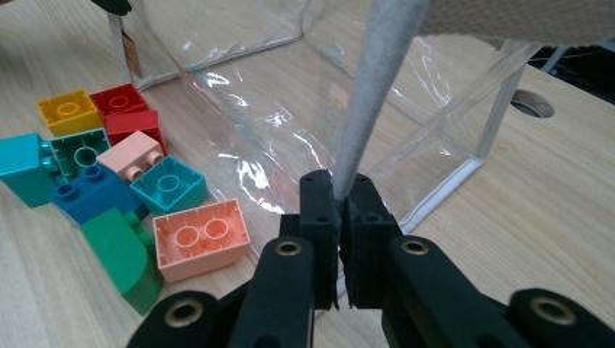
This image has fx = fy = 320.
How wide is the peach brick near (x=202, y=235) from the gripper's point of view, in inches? I'd put it at 1.8 inches.
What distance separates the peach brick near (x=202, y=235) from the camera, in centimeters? Depth: 18.0 centimeters.
